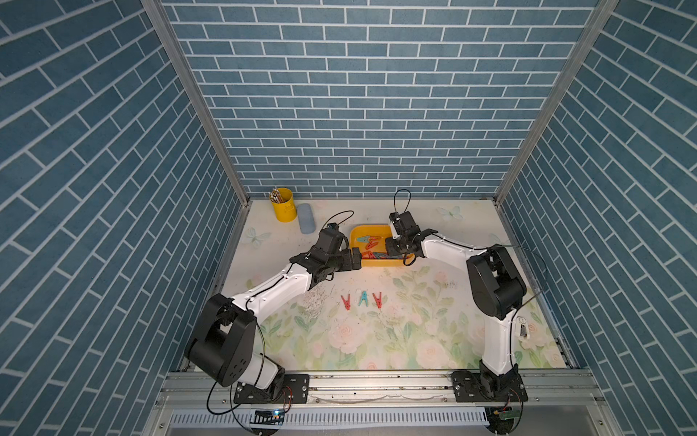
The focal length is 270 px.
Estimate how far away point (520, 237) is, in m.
1.130
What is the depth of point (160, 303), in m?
0.745
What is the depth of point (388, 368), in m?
0.793
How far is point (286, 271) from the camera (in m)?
0.571
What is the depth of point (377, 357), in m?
0.812
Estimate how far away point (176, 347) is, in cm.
81.8
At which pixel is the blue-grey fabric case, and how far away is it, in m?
(306, 220), 1.120 m
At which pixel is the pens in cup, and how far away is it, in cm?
(274, 196), 100.0 cm
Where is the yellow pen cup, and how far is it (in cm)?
(285, 211), 107.7 cm
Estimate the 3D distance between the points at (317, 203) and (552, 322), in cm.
100.4
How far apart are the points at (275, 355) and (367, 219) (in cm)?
61.2
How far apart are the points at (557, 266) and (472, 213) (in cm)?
38.1
